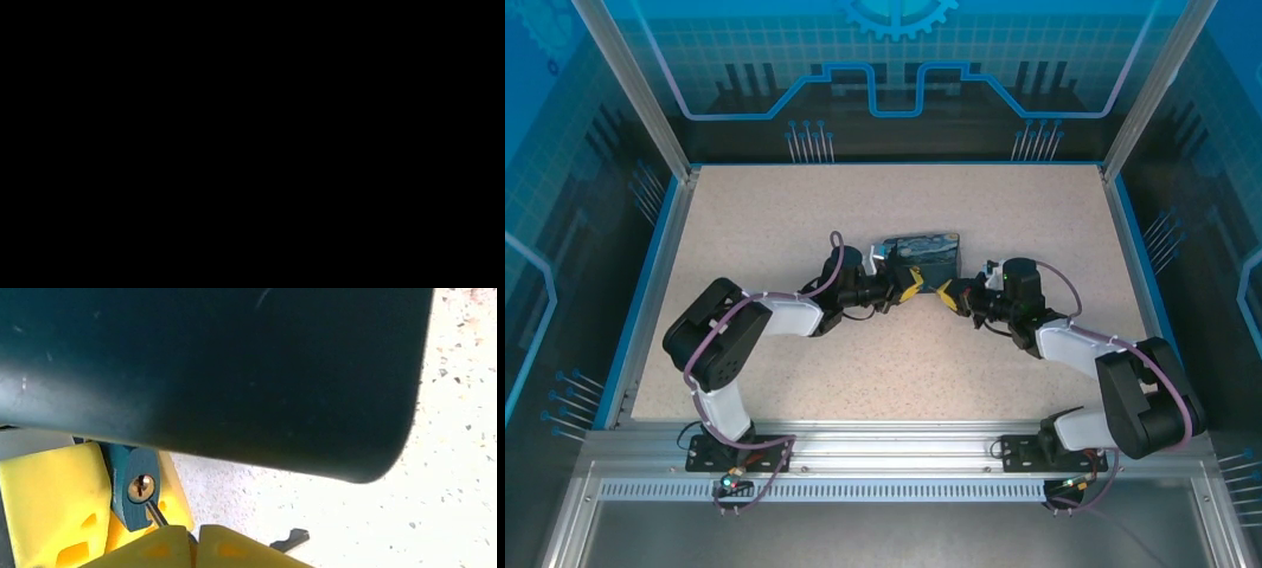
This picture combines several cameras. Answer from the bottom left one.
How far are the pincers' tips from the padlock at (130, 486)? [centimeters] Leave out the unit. 3.5
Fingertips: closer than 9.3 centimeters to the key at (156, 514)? yes
